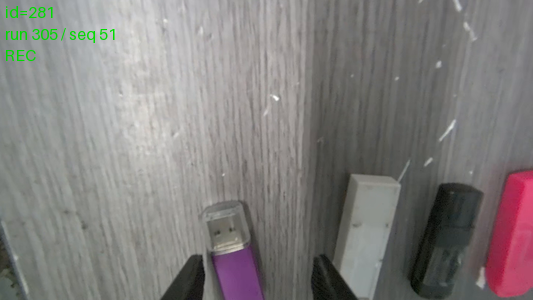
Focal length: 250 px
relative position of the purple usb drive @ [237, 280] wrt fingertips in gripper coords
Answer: Left: 11 mm / down: 8 mm / back: 0 mm.
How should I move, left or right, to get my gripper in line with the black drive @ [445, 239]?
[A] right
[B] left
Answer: [A]
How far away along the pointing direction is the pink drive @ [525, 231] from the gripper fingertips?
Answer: 12 mm.
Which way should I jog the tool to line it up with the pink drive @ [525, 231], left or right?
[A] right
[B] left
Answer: [A]
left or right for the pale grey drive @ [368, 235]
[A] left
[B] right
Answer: [B]
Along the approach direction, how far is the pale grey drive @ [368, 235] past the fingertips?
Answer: 9 mm.
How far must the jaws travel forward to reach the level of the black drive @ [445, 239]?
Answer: 10 mm.
